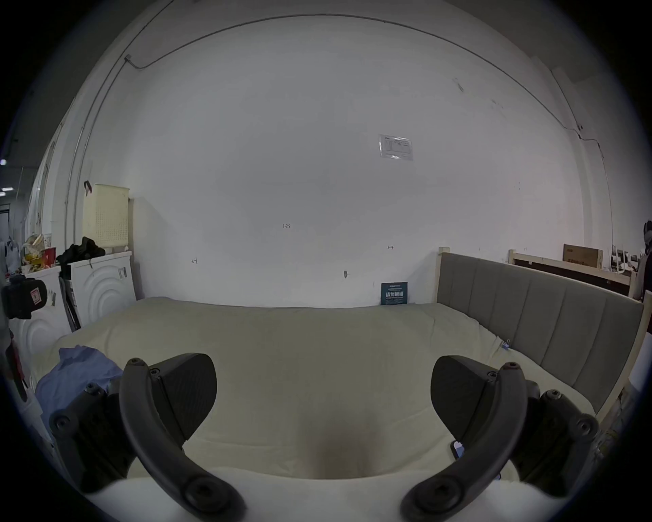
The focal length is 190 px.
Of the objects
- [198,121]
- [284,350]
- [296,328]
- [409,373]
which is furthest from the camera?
[198,121]

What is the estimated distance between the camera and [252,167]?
1019 mm

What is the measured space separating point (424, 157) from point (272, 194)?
997mm

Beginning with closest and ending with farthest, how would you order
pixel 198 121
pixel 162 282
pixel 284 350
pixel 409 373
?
pixel 409 373
pixel 284 350
pixel 198 121
pixel 162 282

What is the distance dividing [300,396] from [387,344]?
38.5 centimetres

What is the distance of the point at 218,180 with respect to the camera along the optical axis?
40.22 inches

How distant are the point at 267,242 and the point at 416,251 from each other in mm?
904

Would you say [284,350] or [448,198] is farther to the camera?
[448,198]

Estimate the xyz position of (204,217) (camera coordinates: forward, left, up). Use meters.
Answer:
(1.053, 0.775, 0.279)

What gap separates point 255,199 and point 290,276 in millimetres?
501

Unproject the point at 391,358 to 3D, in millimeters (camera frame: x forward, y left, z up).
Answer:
(565, -218, -322)

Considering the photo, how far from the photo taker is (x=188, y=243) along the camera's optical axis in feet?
3.517

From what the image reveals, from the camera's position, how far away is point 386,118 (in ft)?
3.239

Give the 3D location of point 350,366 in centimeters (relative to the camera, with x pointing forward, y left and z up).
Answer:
(54.3, -7.8, -32.7)

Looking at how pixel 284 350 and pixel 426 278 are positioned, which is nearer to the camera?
pixel 284 350

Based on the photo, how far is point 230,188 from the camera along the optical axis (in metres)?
1.033

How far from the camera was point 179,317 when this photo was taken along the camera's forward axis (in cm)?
81.4

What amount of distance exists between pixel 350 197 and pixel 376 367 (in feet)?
2.879

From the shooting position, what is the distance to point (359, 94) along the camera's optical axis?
95.3 cm

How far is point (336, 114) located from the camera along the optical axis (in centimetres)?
98.0

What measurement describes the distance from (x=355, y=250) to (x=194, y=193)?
1106 mm

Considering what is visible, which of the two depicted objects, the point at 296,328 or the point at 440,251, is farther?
the point at 440,251

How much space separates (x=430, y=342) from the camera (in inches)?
24.65
